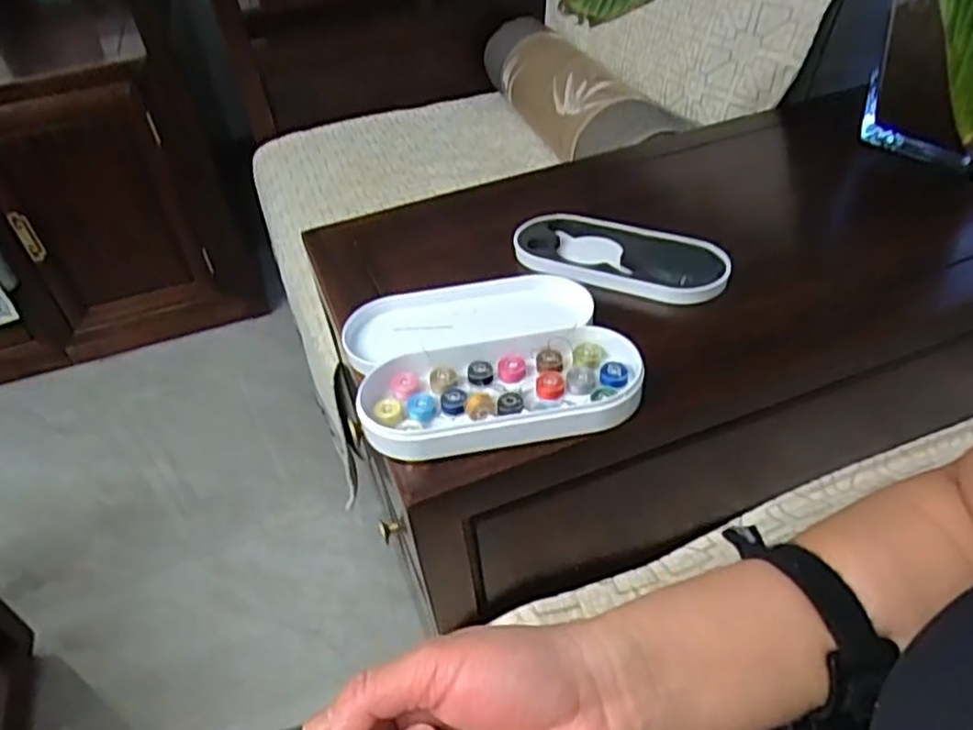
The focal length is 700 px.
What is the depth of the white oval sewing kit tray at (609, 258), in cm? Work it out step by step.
Opposite edges: (513, 236), (730, 279)
Real span ≈ 19.0 cm
Apparent span = sqrt((730 - 513)^2 + (279 - 236)^2) = 221 px
Distance from the camera = focal length * real span / apparent span = 700 * 19.0 / 221 = 60.2 cm
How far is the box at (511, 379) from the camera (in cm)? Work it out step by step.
Opposite edges: (354, 402), (641, 354)
Real span ≈ 21.3 cm
Apparent span = sqrt((641 - 354)^2 + (402 - 354)^2) = 291 px
Distance from the camera = focal length * real span / apparent span = 700 * 21.3 / 291 = 51.2 cm
